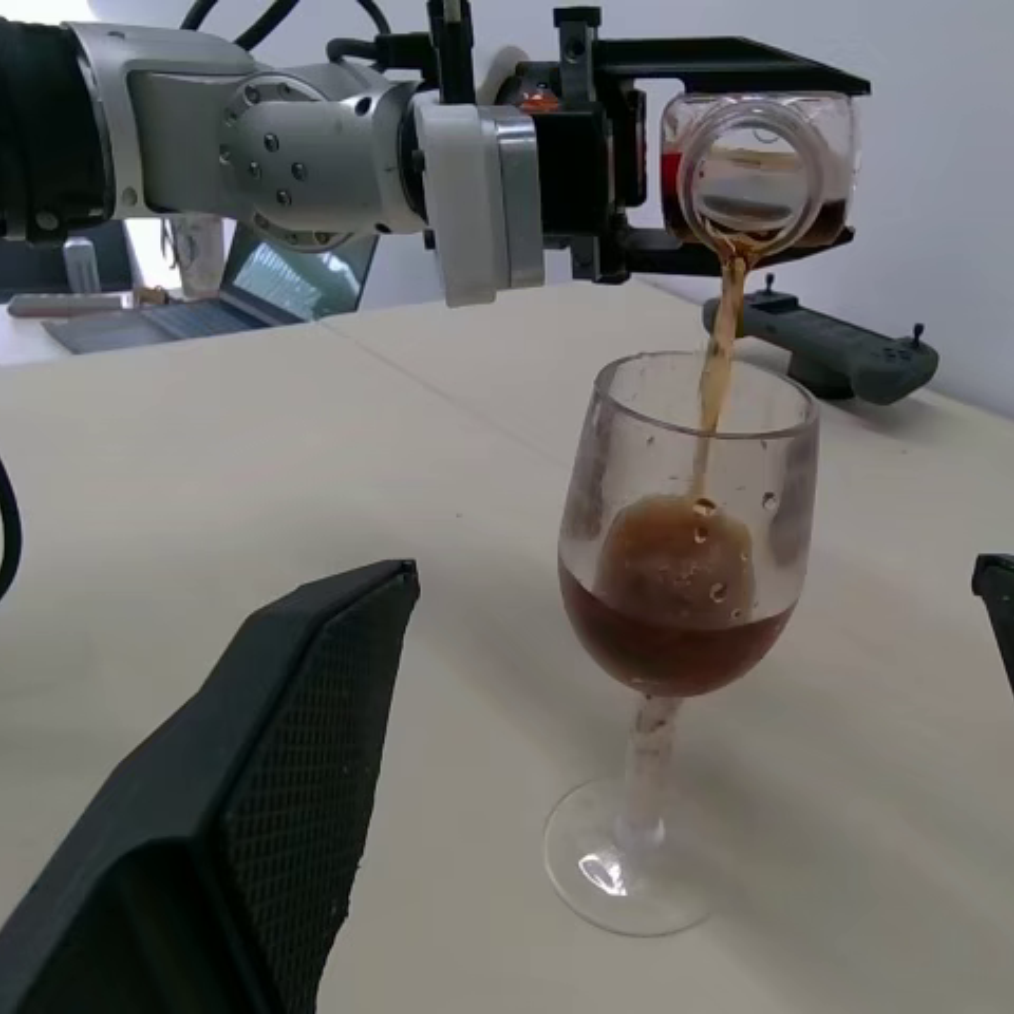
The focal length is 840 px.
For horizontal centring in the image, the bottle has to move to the left.
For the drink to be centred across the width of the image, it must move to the left.
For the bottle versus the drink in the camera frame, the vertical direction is up.
